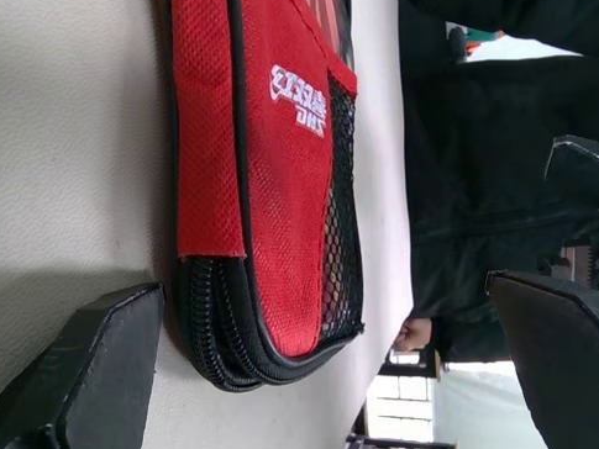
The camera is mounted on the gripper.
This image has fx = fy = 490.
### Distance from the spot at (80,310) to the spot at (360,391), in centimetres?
28.6

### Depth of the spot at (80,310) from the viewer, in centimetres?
8.4

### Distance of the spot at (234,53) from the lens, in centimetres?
10.9

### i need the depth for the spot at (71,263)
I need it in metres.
0.088

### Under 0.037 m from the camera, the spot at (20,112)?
nope

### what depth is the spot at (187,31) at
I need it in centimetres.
10.6

